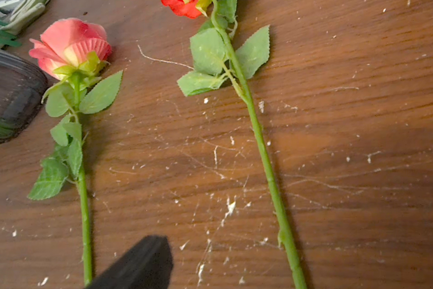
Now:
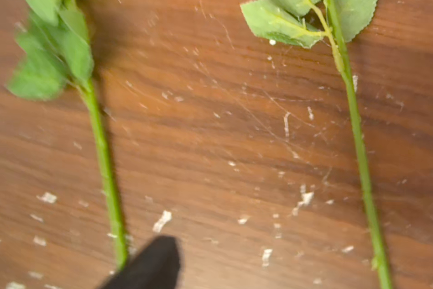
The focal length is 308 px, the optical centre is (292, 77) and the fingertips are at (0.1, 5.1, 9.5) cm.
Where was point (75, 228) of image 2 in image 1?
out of view
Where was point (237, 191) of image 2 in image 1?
[179, 222]
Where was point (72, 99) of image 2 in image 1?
[72, 195]
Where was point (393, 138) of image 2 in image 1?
[292, 134]
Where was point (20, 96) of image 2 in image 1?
[35, 200]
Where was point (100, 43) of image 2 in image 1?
[95, 147]
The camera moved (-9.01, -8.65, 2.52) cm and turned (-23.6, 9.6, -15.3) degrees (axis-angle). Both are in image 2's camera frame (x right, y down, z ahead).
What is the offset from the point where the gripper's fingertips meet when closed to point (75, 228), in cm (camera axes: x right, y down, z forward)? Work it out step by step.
Match in image 1: out of view, so can't triangulate
Estimated depth ≈ 19.6 cm
Right of the camera ≈ -13.9 cm
Down from the camera ≈ 9.0 cm
From the fingertips = (right, down, depth) - fingertips = (-13.9, 9.0, 19.6) - (0.1, 5.1, 9.5) = (-14.0, 3.9, 10.1) cm
Is that point where the fingertips would close? no
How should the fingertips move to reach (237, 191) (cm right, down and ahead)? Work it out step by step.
Match in image 1: (179, 222)
Lens distortion: small
With the camera's turn undone = (179, 222) rotated by (23.6, -9.6, 15.3) degrees = (110, 52)
Parallax in y = 52 - 191 = -139 px
Pixels from centre = 52 - 77 = -25 px
Depth = (focal length · move down - pixels from centre · move ahead) / parallax = (308 · (-8.65) - (-25) · 2.52) / (-139) = (-2664.2 - (-63)) / (-139) = -2601.2 / (-139) = 18.7 cm
Right of the camera ≈ -3.4 cm
Down from the camera ≈ 6.5 cm
From the fingertips = (right, down, depth) - fingertips = (-3.4, 6.5, 18.7) - (0.1, 5.1, 9.5) = (-3.5, 1.4, 9.2) cm
Is that point where the fingertips would close? no
